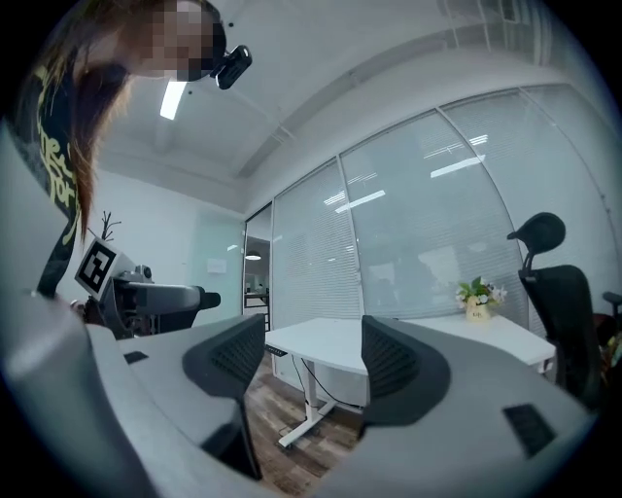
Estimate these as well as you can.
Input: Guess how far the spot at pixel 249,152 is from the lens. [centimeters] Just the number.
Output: 215.1
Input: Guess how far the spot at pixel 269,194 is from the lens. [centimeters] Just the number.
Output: 208.6
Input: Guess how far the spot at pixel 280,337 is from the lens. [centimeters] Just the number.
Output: 70.6
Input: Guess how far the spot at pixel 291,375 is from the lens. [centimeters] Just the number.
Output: 127.0
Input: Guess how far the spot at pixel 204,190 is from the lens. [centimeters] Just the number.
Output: 211.5
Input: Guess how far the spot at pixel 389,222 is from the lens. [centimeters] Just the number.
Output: 96.2
